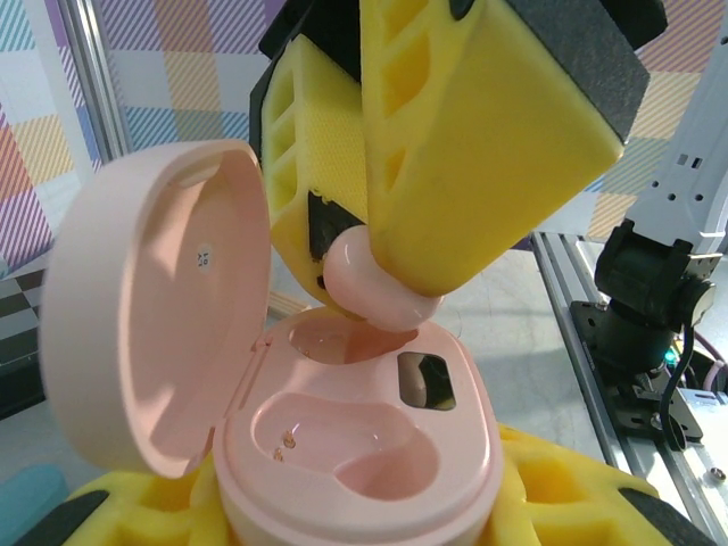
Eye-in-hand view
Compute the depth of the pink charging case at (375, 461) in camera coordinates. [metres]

0.068 metres

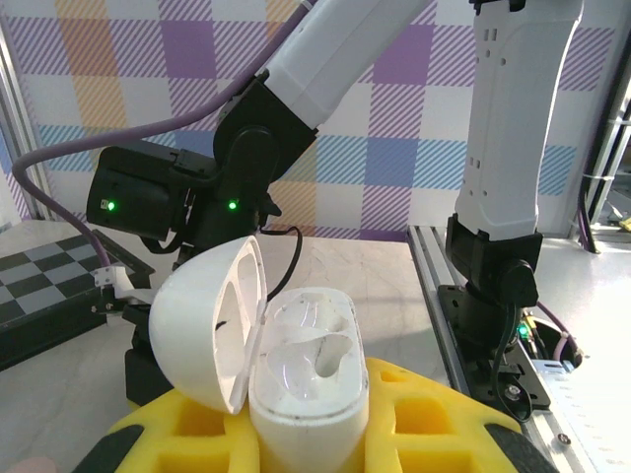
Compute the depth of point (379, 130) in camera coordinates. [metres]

0.668 metres

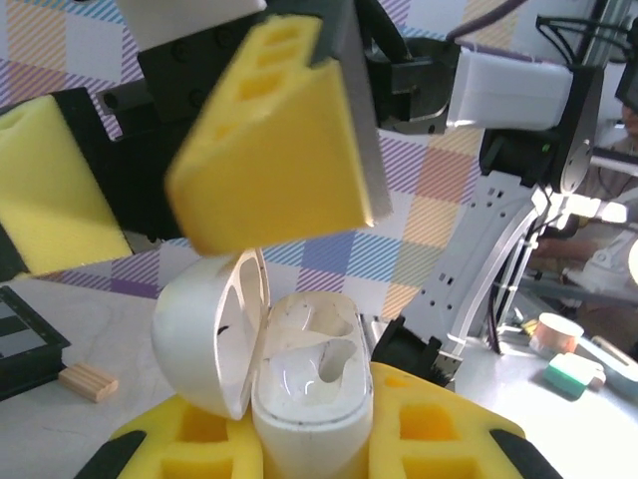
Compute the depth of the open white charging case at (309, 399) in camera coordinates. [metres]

0.060 metres

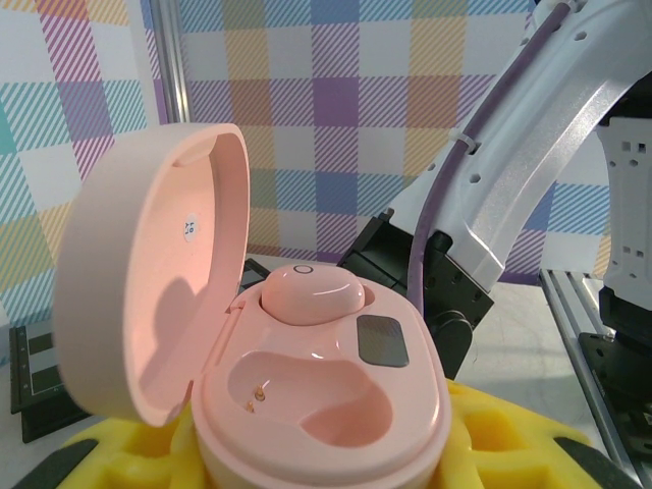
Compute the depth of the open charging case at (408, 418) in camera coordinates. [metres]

0.056 metres

